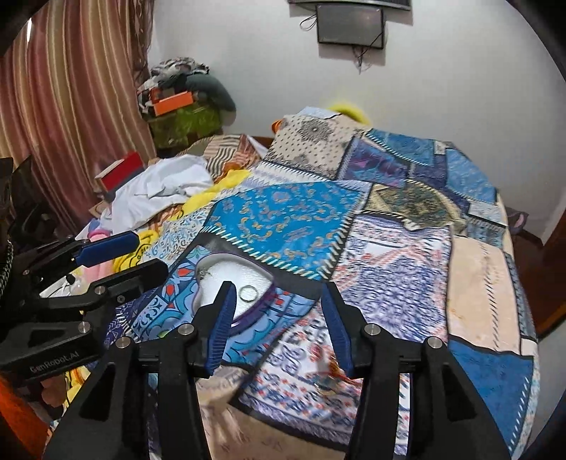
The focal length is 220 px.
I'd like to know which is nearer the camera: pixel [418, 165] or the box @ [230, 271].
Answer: the box @ [230, 271]
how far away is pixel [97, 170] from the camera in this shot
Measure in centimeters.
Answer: roughly 122.4 centimeters
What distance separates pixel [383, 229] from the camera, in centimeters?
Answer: roughly 30.7 centimeters
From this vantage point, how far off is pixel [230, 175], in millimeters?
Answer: roughly 628 millimeters
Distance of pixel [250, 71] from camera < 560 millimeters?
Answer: no
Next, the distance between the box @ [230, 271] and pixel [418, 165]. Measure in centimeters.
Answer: roughly 63.9 centimeters
